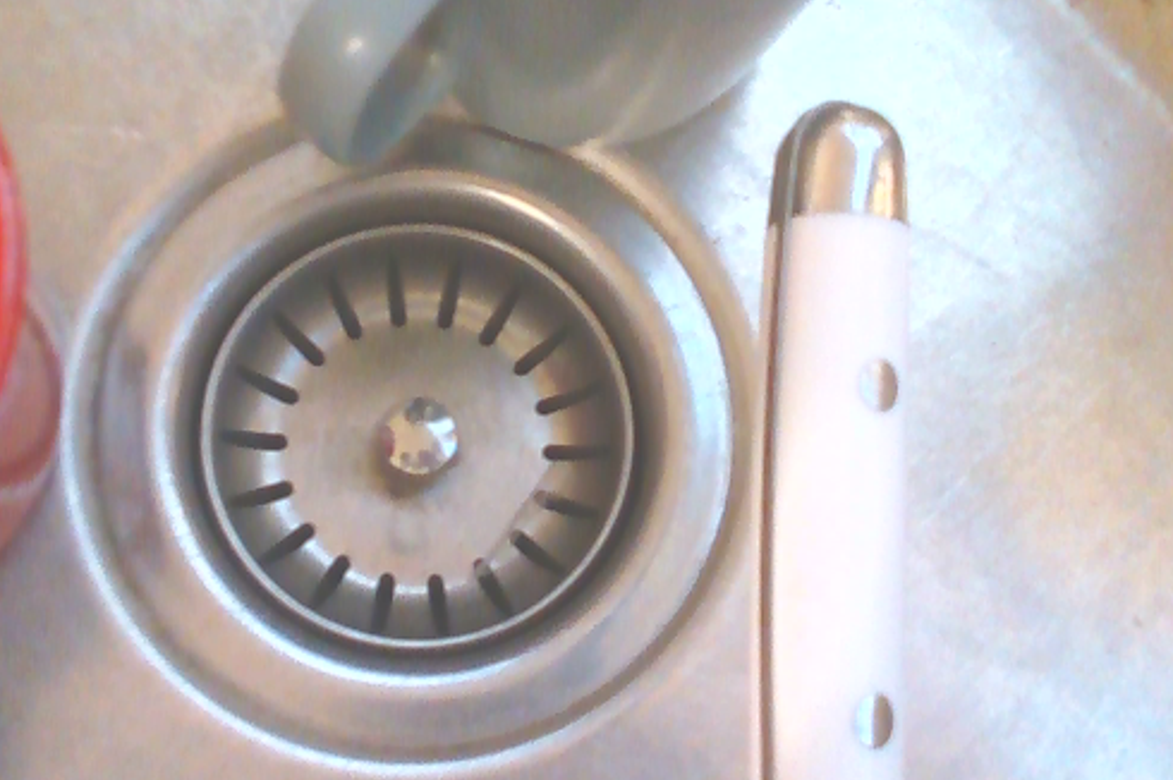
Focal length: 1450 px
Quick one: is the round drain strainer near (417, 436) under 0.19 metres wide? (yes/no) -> yes
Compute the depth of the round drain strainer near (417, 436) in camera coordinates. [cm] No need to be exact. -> The round drain strainer near (417, 436) sits about 27 centimetres away.
